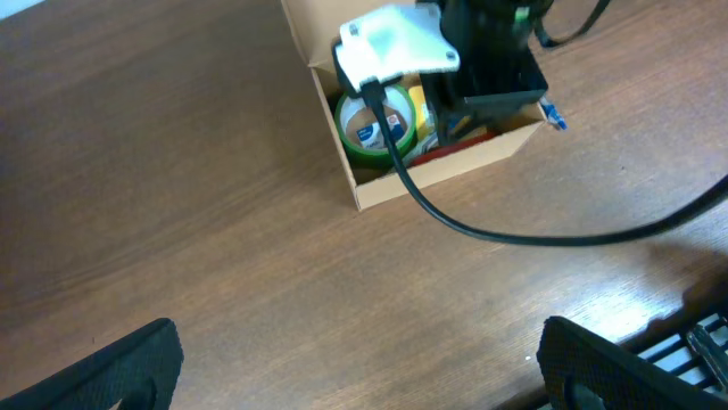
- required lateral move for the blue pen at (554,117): Right.
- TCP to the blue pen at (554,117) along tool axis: 0.368 m.
